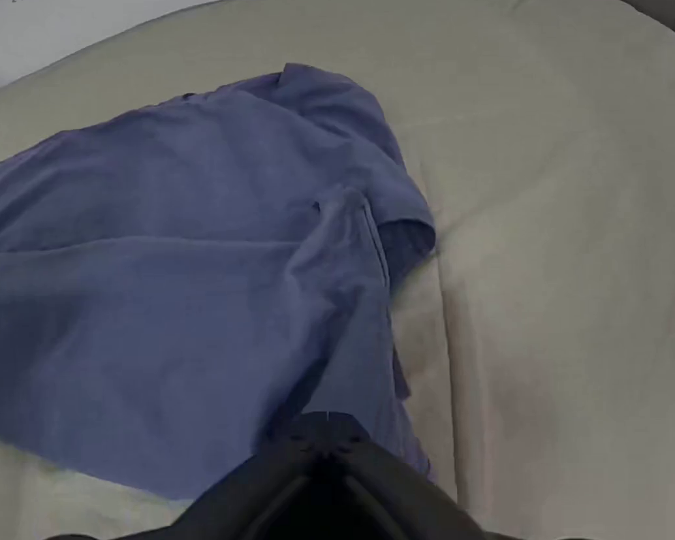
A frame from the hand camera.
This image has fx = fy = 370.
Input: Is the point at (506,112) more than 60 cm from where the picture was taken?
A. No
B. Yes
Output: A
